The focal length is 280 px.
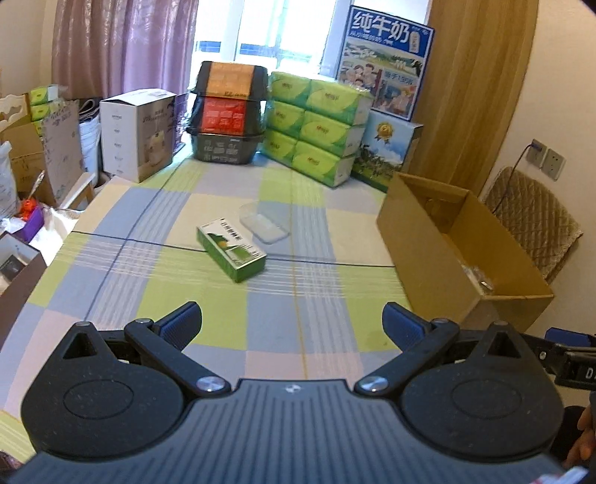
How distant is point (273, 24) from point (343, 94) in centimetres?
129.0

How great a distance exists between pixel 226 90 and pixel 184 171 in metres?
0.217

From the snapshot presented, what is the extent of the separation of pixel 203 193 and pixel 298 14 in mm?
1512

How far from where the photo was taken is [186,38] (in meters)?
1.114

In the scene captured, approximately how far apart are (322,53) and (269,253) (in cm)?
159.6

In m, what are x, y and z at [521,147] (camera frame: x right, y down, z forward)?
(0.851, -0.335, 0.738)

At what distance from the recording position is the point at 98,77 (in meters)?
1.125

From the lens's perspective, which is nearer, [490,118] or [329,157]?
[329,157]

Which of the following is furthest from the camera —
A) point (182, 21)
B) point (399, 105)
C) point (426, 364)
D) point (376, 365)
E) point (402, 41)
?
point (182, 21)

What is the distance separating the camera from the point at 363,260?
49.0 cm

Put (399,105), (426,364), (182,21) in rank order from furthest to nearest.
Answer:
(182,21) → (399,105) → (426,364)

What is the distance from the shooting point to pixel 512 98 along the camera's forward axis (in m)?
0.707

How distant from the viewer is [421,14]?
22.68 inches

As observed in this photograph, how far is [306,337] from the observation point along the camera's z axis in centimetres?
34.1

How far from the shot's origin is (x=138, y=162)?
0.516 metres

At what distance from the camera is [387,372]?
0.064 meters

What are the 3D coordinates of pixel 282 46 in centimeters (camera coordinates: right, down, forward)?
(-6.7, -119.8, 146.1)

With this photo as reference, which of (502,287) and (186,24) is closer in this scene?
(502,287)

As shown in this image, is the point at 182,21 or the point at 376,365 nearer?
the point at 376,365

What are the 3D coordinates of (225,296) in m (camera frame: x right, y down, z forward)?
(-0.094, 0.081, 0.371)

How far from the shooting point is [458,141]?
815 mm

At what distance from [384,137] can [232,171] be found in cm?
39.4

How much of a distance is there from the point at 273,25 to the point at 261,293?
66.61 inches
